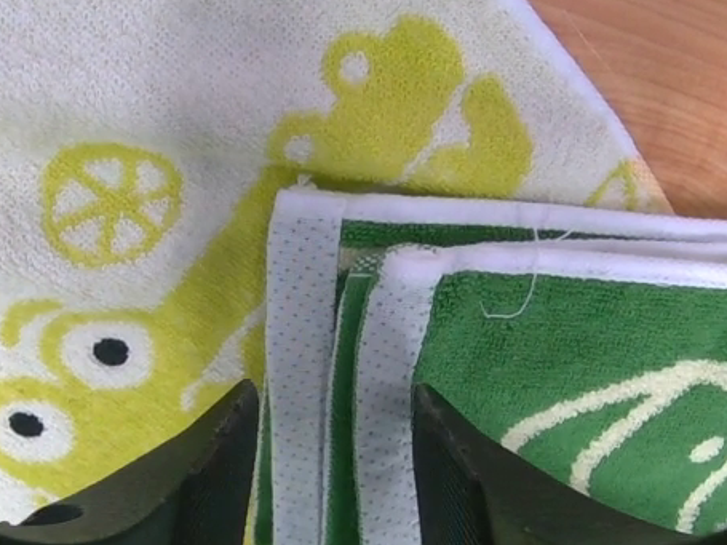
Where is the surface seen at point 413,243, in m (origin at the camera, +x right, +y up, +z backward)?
(0.011, 0.006, -0.147)

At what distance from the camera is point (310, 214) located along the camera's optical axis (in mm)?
143

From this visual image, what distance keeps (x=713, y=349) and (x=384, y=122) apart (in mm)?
103

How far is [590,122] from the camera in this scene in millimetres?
151

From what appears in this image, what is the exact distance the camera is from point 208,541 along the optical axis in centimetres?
9.1

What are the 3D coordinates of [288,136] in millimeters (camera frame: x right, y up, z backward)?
(-17, 30, -141)

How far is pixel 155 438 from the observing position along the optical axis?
0.573 feet

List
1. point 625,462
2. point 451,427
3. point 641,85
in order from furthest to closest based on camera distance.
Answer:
point 625,462
point 641,85
point 451,427

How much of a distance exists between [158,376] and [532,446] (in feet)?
0.34

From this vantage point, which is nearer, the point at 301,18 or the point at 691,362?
the point at 301,18

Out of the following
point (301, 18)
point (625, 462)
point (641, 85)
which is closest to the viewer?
point (301, 18)

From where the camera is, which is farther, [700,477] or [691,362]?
[700,477]

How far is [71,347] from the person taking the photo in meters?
0.16

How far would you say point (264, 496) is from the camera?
0.542 ft

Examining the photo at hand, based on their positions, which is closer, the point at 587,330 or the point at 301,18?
the point at 301,18

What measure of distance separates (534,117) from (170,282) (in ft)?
0.31

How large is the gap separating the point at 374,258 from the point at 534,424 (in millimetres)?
64

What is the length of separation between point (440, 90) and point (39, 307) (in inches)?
4.33

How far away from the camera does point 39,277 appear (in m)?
0.15

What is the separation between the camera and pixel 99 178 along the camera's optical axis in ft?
0.46

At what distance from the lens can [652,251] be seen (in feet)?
0.51

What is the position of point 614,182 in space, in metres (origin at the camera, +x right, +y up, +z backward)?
(0.062, 0.022, -0.158)

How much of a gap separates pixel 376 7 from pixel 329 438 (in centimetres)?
9.8
